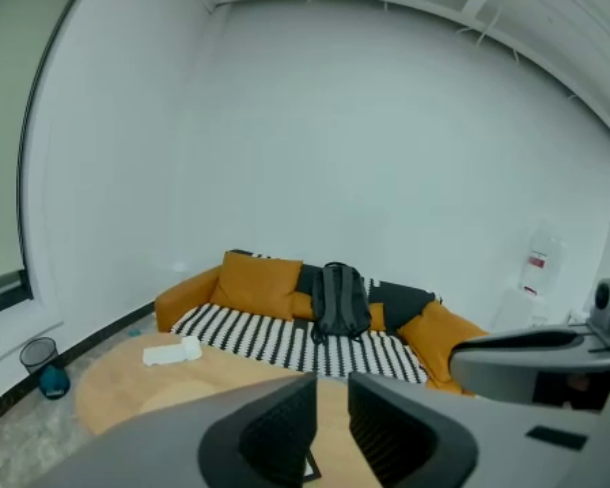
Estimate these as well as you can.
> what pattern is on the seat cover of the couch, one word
Striped
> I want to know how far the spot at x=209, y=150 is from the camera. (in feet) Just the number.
4.8
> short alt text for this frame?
Gripper view of a lounge corner
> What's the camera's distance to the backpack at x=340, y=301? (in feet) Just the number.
3.8
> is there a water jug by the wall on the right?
Yes, a clear jug with a red and white label is there.
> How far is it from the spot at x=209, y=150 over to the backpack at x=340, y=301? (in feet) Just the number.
4.7
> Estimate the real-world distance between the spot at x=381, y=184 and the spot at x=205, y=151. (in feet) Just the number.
4.2
